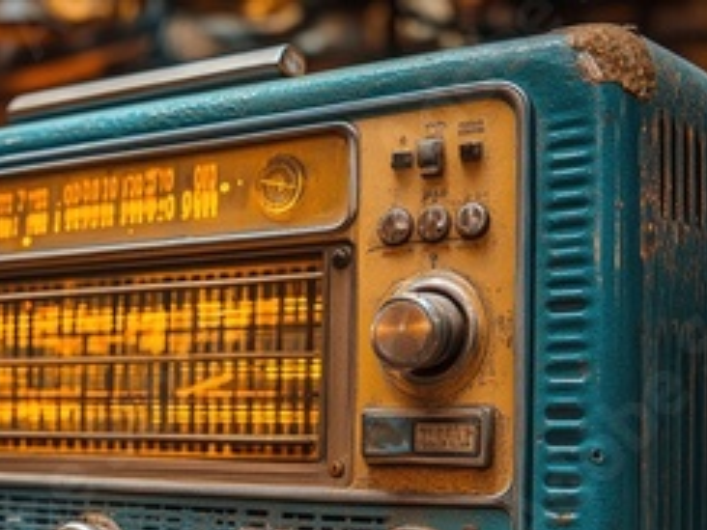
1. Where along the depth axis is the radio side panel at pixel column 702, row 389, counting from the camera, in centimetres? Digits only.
88.3
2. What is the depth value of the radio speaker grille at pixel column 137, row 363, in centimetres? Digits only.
97.1
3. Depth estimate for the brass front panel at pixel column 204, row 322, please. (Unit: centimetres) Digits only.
95.1
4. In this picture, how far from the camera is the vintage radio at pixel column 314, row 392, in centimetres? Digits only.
91.0
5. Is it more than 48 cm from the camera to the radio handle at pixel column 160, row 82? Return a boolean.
true
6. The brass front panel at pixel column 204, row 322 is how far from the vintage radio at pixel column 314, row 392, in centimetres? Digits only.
6.7
